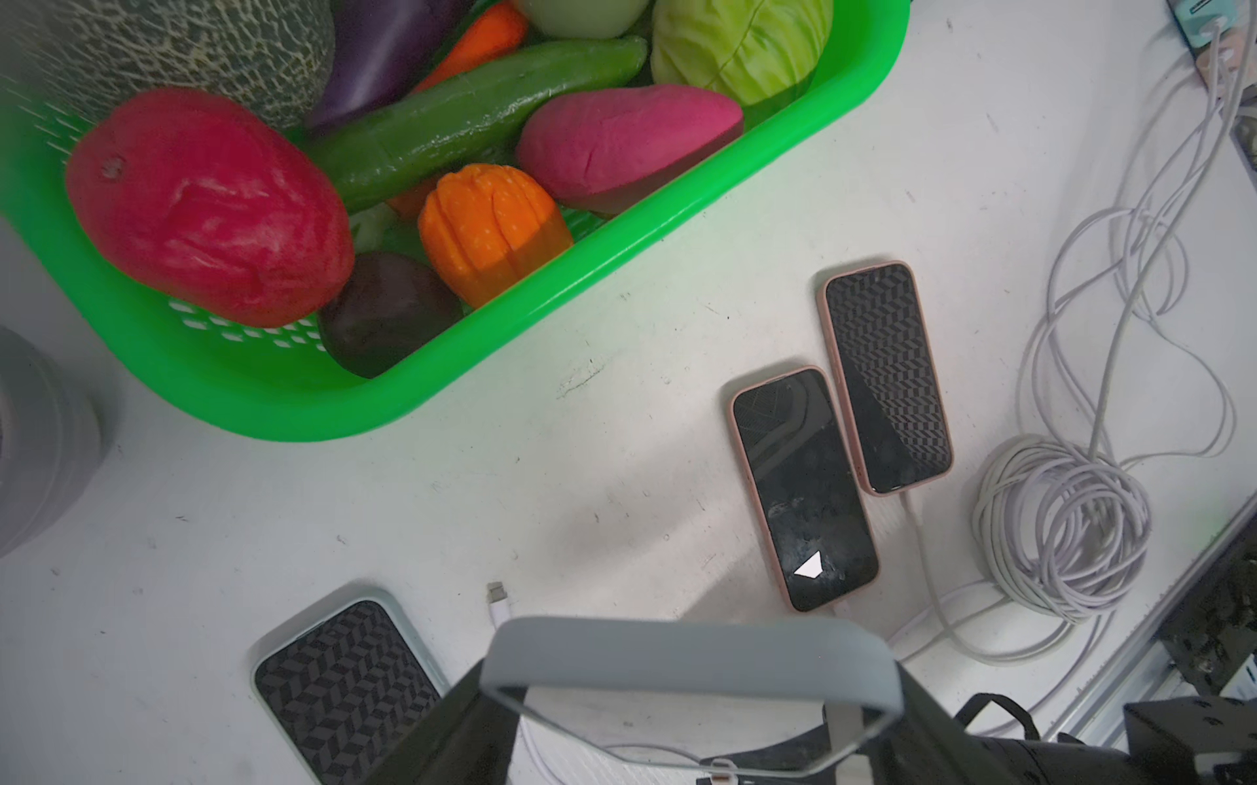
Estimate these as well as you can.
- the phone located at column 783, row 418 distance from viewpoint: 298 mm.
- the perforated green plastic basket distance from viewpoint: 169 mm.
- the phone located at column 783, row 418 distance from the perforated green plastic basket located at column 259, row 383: 274 mm.
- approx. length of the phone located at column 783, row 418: 148 mm.
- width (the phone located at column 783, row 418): 71 mm.
